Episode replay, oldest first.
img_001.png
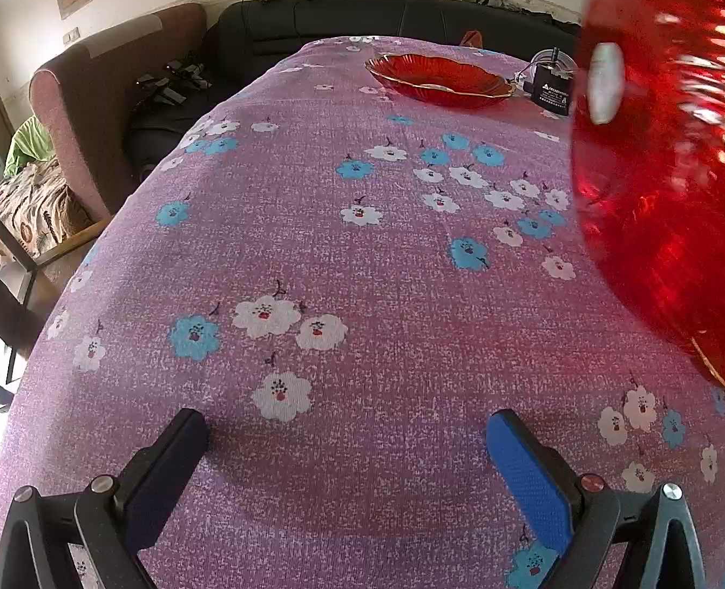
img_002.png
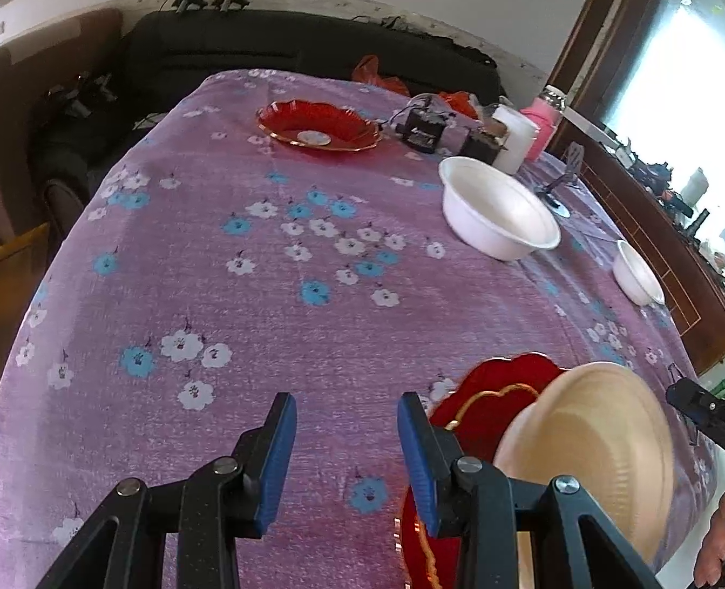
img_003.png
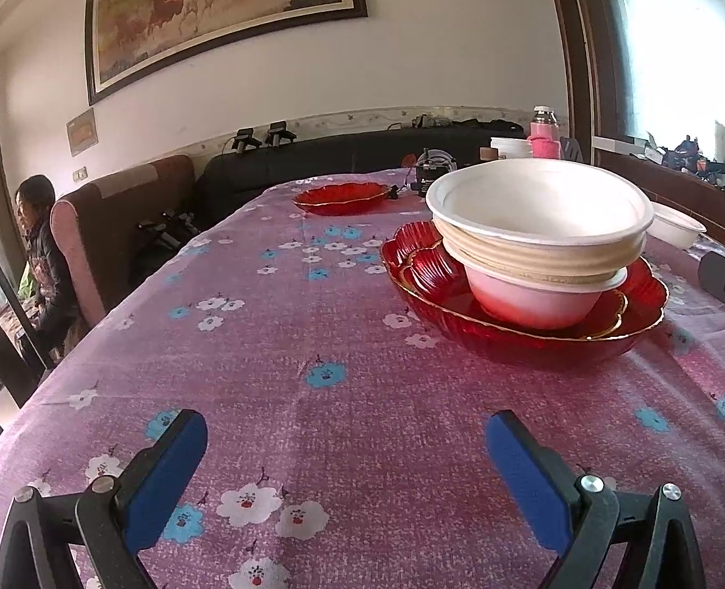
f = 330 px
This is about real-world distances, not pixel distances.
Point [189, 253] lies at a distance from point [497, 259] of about 0.373m.
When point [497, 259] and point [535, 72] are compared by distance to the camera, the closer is point [497, 259].
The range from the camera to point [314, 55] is 1.482m.
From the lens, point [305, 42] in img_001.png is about 1.089m away.
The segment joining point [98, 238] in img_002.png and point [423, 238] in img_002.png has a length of 0.294m.
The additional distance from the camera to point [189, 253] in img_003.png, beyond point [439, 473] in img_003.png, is 0.267m.
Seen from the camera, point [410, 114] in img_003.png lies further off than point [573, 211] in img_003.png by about 1.447m.
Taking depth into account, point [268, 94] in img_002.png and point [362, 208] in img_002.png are 0.350m apart.
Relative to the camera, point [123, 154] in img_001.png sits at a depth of 0.915m.
